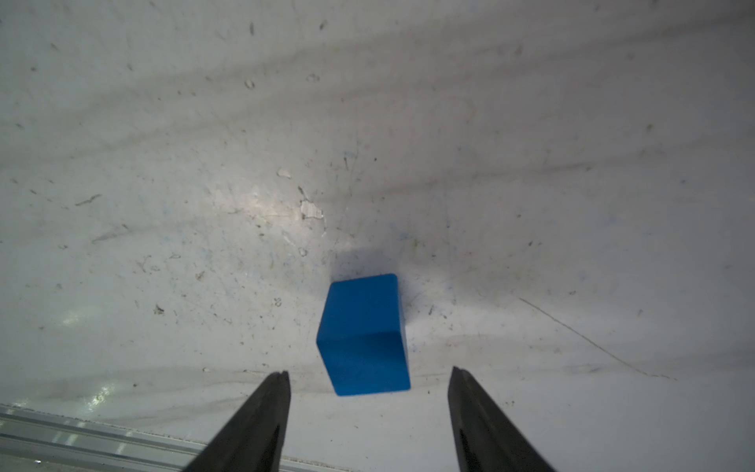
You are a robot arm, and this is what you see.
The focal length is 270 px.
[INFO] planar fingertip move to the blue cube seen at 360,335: 4 mm to the left, then 20 mm up
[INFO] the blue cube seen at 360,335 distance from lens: 89 mm
